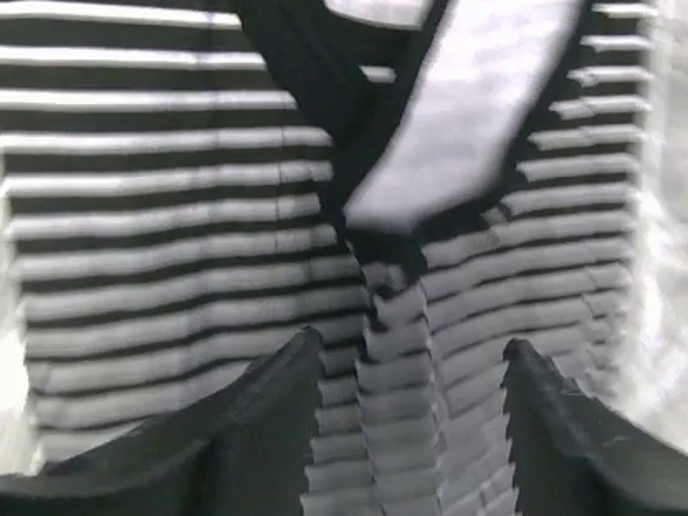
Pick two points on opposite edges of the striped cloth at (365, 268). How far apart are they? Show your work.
Actual size ≈ 19.1 cm
Endpoints: (17, 268), (627, 268)
Size in the image = 627 - 17 = 610 px
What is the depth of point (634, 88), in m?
0.223
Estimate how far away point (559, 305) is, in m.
0.230
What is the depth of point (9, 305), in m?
0.164
